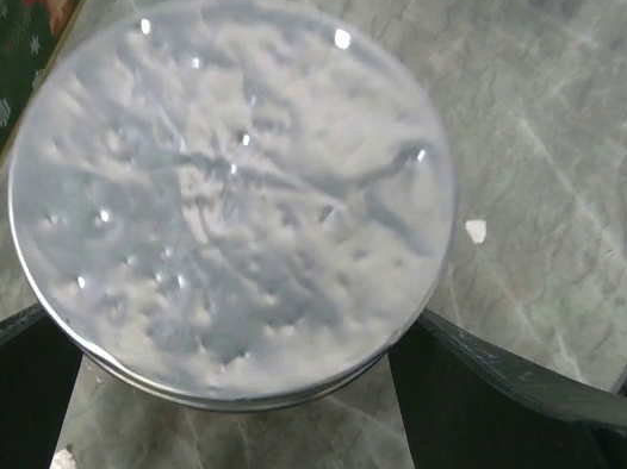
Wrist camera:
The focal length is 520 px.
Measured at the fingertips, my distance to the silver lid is 6.1 cm.
